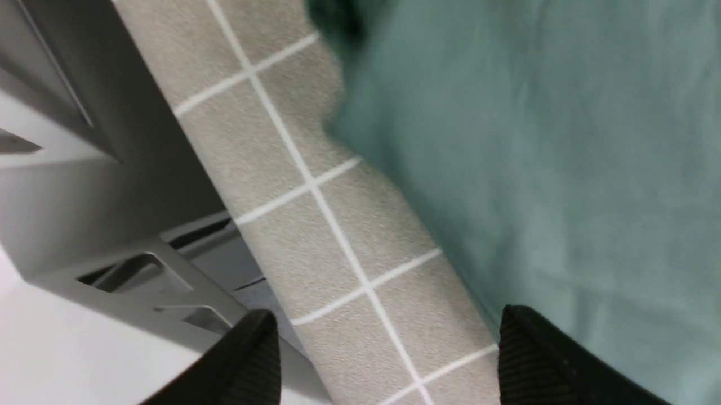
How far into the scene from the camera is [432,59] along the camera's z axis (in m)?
0.192

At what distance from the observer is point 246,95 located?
0.197 metres

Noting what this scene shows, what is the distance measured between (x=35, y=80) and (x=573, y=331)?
0.360 metres

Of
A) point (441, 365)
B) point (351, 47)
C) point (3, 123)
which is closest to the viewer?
point (351, 47)

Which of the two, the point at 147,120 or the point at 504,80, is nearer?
the point at 504,80

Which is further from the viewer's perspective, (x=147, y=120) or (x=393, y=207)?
(x=147, y=120)

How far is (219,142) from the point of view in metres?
0.199

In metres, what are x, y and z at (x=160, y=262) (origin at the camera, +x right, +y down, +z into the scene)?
(-0.152, 0.037, 0.369)

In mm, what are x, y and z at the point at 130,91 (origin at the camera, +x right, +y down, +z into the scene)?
(-209, -104, 447)

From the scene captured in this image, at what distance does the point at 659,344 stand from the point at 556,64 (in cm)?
12.5

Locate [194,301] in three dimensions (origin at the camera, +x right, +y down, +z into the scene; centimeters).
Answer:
(-10.2, 5.2, 29.6)

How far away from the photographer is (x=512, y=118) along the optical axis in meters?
0.198

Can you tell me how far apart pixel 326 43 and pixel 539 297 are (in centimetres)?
13.3

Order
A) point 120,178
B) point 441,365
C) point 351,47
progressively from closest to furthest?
point 351,47 → point 441,365 → point 120,178

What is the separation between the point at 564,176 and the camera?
0.667 feet

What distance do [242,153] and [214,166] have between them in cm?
1.2

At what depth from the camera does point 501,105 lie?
19.6cm

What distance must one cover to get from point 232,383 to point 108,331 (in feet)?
0.709

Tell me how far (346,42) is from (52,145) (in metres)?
0.240

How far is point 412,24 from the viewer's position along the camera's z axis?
188mm

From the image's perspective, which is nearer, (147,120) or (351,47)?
(351,47)

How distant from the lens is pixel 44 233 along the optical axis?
0.326m

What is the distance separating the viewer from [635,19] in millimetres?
191
